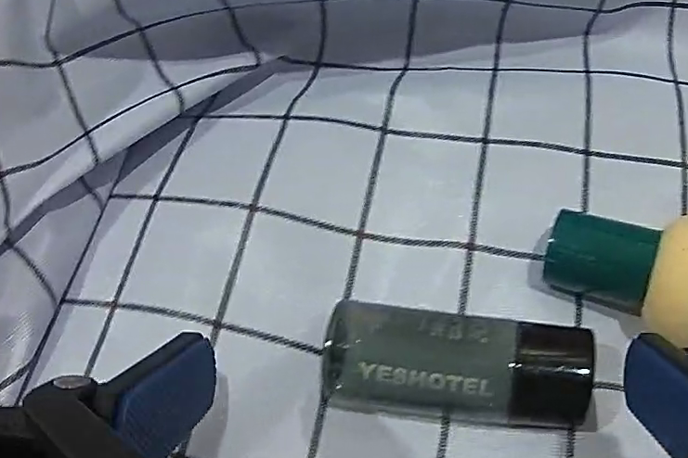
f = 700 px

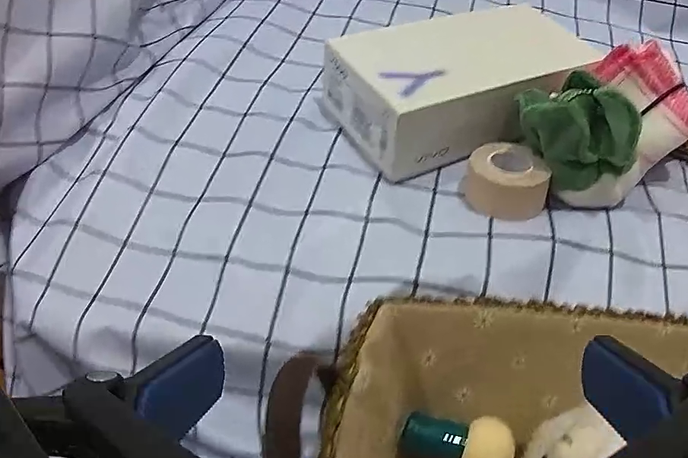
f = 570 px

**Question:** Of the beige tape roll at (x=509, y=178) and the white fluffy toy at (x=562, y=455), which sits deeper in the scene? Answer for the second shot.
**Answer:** It would be the beige tape roll.

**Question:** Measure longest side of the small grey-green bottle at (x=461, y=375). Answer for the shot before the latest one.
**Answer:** I'd guess 0.070 m.

